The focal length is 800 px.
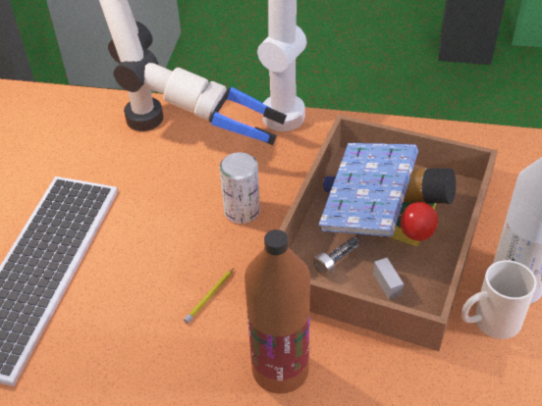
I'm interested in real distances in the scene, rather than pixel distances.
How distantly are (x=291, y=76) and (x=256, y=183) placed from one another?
0.26 meters

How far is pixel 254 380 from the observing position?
4.011 ft

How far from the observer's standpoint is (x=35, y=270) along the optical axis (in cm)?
136.0

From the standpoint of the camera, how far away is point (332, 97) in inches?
116.14

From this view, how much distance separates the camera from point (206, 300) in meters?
1.32

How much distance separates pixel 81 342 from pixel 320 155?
0.54 metres

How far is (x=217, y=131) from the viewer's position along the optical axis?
1616mm

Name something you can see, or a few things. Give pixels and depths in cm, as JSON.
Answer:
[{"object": "keyboard", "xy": [29, 282], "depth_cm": 134.1}, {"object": "can", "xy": [240, 187], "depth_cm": 137.0}, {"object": "book", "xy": [369, 188], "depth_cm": 136.2}, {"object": "bottle", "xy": [278, 315], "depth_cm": 105.6}]

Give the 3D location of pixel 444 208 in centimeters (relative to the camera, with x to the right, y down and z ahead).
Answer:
(31.2, 1.0, 145.2)

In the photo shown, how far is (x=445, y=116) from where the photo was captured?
2.86 meters

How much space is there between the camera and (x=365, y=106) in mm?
2910

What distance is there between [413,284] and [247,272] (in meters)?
0.39

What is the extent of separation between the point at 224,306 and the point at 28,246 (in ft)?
1.22

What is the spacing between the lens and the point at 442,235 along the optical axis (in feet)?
4.62

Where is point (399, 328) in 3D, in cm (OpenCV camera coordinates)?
(19.9, 19.5, 124.6)
